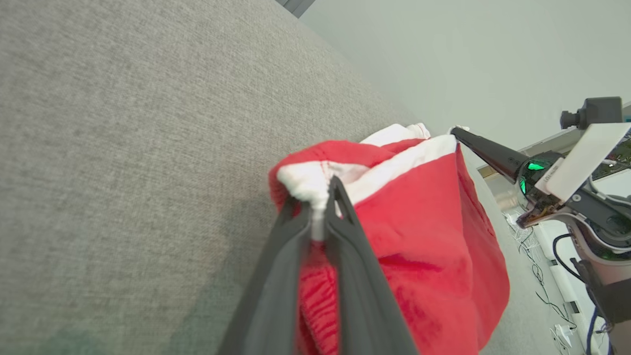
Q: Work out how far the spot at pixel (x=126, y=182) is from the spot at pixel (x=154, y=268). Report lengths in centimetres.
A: About 3.1 centimetres
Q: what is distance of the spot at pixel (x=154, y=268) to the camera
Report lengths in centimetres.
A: About 8.9 centimetres
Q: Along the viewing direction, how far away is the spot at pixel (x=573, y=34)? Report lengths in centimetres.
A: About 63.9 centimetres
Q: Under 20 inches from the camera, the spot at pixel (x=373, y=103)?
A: Yes
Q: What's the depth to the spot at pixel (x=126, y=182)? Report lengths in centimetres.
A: About 9.2 centimetres
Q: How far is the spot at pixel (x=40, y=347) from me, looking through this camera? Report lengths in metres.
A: About 0.064 metres
